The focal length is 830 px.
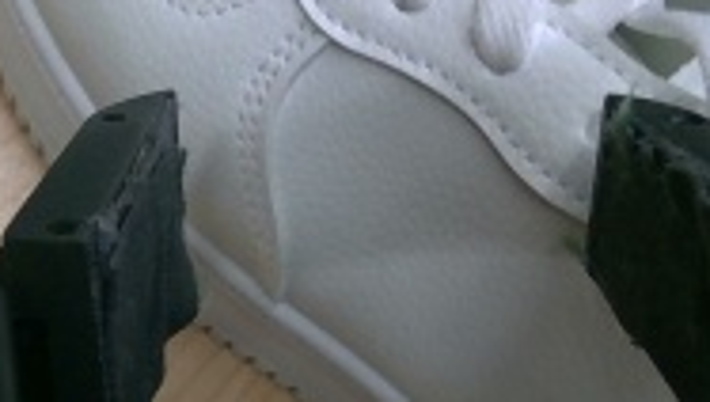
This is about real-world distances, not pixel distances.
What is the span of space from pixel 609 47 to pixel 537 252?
0.030m

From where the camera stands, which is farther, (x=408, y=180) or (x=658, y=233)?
(x=408, y=180)

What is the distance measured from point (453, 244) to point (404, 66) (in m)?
0.027

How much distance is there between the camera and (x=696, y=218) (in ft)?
0.251

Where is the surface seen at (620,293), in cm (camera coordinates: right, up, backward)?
(2.8, -1.0, -9.1)

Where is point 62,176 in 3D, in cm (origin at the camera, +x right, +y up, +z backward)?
(-3.0, 0.3, -8.3)

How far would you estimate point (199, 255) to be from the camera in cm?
13.7

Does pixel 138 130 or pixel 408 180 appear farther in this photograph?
pixel 408 180

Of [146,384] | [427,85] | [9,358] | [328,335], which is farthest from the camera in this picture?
[328,335]

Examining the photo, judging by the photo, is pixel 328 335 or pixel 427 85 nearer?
pixel 427 85

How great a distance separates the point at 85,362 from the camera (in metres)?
0.074

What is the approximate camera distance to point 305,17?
0.122 m

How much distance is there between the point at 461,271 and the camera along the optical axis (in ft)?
0.407

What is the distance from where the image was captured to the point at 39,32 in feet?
0.458

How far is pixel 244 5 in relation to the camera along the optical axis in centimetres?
12.4

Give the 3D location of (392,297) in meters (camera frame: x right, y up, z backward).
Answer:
(0.006, -0.015, -0.130)

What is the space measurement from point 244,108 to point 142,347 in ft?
0.164

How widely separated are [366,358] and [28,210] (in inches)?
2.94

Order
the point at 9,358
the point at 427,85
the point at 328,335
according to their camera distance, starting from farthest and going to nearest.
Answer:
1. the point at 328,335
2. the point at 427,85
3. the point at 9,358

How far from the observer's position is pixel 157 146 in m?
0.094

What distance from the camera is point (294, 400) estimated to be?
168 mm

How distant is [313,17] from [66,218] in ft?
0.191

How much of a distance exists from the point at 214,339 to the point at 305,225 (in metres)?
0.046
